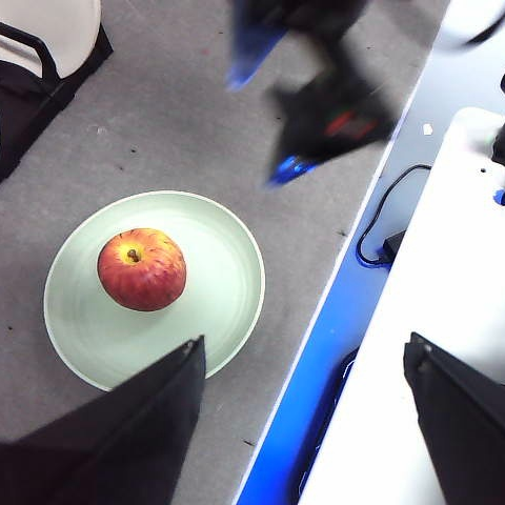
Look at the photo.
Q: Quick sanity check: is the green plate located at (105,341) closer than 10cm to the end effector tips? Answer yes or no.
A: no
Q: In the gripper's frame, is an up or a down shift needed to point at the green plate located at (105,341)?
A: down
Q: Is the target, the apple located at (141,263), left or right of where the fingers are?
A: left
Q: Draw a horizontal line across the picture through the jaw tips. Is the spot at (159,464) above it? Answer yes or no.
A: no
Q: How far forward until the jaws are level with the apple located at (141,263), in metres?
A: 0.243
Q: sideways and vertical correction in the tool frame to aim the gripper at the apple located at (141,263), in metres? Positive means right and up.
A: [-0.133, -0.071]
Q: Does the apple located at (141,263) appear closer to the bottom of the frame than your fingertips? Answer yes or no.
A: no
